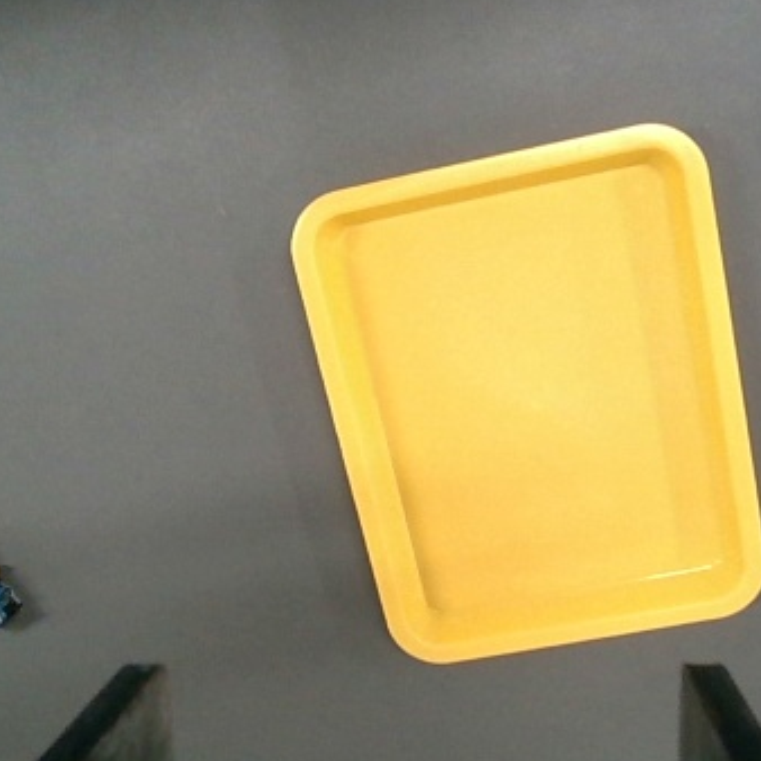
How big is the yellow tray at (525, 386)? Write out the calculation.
Physical span ≈ 33.5 cm
Edge pixels: (489, 159), (590, 639)
Span in pixels = √((590 - 489)² + (639 - 159)²) = 491 px
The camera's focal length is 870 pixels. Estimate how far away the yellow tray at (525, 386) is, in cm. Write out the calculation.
Distance from the camera = focal length × physical span / span in pixels = 870 × 33.5 / 491 = 59.4 cm
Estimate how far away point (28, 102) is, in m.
0.579
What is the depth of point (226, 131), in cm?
57.5
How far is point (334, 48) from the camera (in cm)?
55.9
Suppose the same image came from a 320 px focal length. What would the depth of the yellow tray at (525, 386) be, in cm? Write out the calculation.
Distance from the camera = focal length × physical span / span in pixels = 320 × 33.5 / 491 = 21.8 cm
